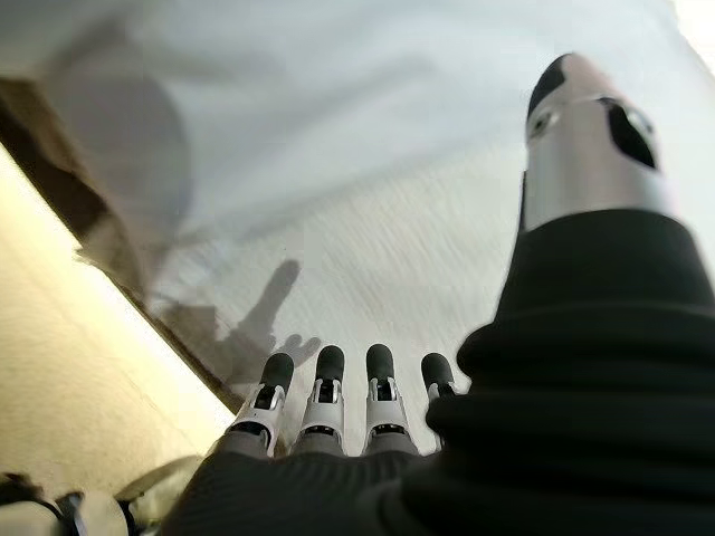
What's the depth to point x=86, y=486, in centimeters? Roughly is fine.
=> About 37 cm.
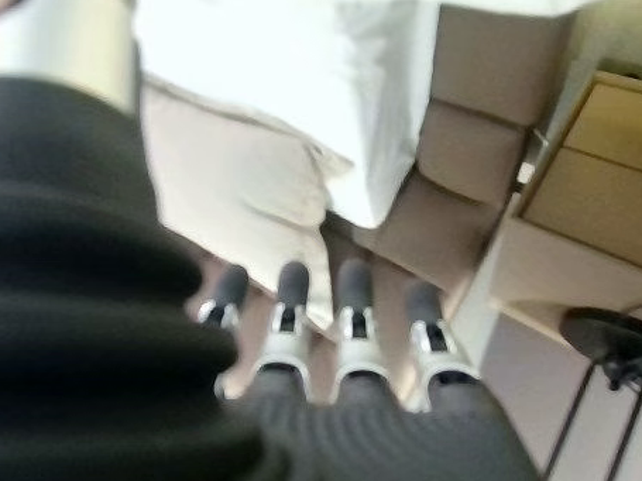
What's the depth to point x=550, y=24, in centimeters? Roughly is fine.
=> About 51 cm.
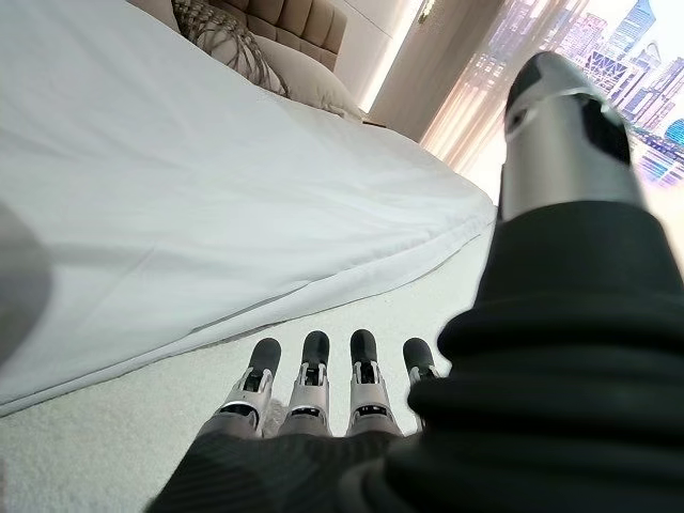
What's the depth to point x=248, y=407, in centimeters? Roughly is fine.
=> About 11 cm.
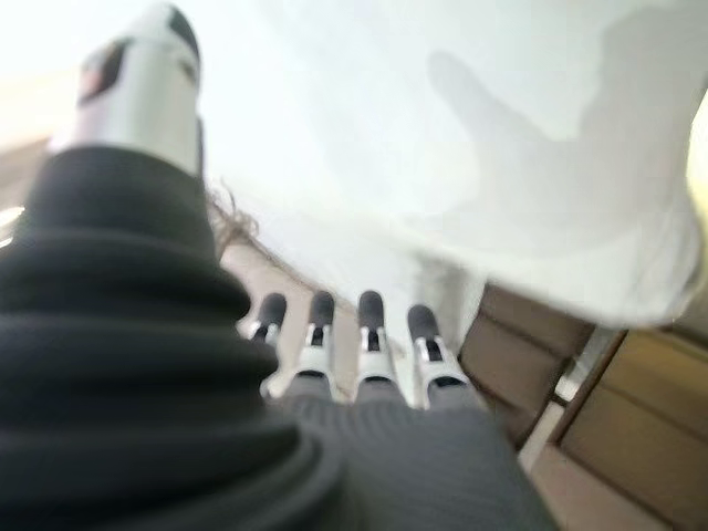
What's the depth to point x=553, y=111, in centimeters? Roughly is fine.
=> About 25 cm.
